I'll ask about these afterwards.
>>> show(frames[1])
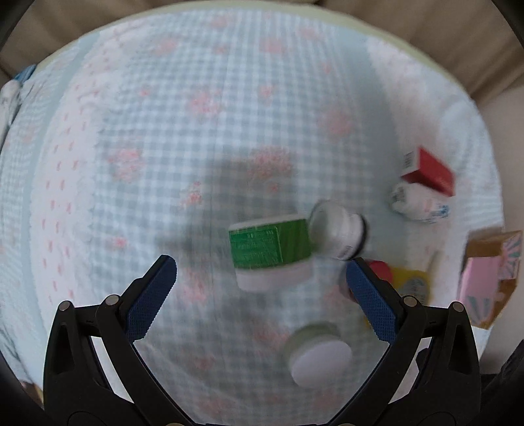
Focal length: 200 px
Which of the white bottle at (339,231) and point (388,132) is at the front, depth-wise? white bottle at (339,231)
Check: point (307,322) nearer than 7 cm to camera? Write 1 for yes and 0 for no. 0
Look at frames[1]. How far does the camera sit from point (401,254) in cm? 18.0
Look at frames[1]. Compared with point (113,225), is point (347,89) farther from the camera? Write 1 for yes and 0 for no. 1
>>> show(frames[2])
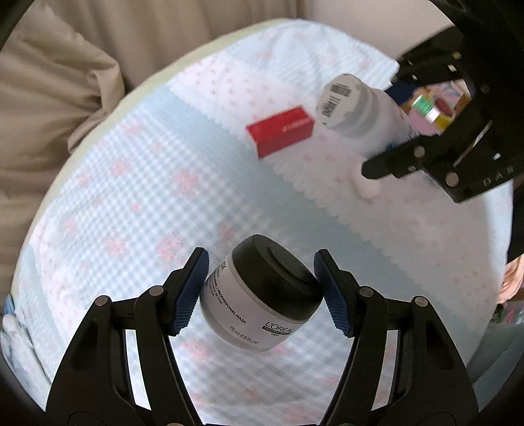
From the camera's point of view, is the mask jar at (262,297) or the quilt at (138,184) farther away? quilt
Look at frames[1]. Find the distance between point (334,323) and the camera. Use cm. 16.1
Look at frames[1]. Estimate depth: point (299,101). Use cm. 19.6
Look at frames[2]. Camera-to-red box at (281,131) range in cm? 26.5
